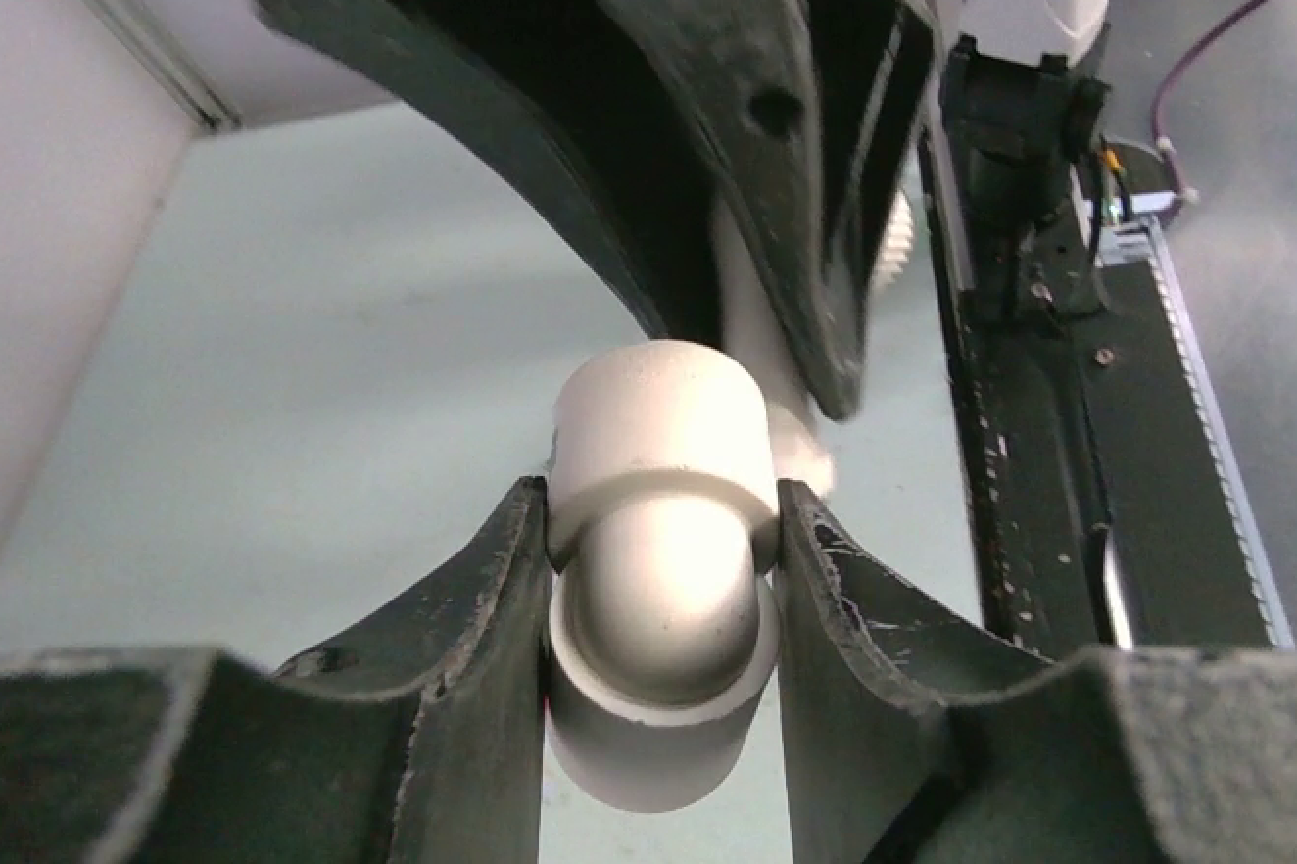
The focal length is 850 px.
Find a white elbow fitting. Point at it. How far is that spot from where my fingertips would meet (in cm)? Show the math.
Where the fingertips would meet: at (676, 496), depth ≈ 14.9 cm
White elbow fitting: at (663, 477), depth ≈ 12.0 cm
Ahead = object depth - fingertip depth = 12.0 - 14.9 = -2.9 cm
Right of the fingertips ≈ -0.1 cm
Down from the fingertips ≈ -0.6 cm
Total distance = √(ahead² + right² + down²) = √((-2.9)² + (-0.1)² + (-0.6)²) = 3.0 cm
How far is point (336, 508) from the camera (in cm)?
58.4
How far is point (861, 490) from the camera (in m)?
0.502
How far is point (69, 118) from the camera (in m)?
0.751
